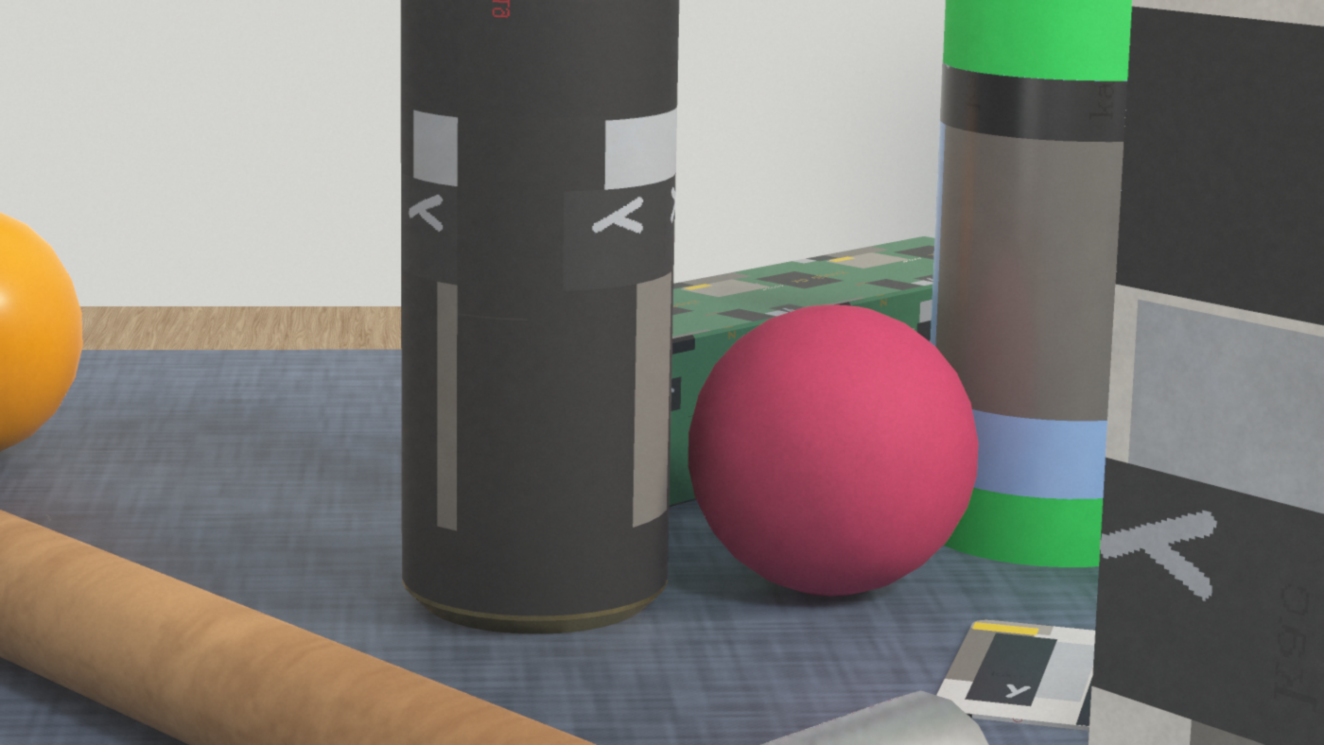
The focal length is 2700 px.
### camera to the ball distance pls
Measure in inches. Round it.
20

### I need the width of the ball. Measure in inches. Round it.
2

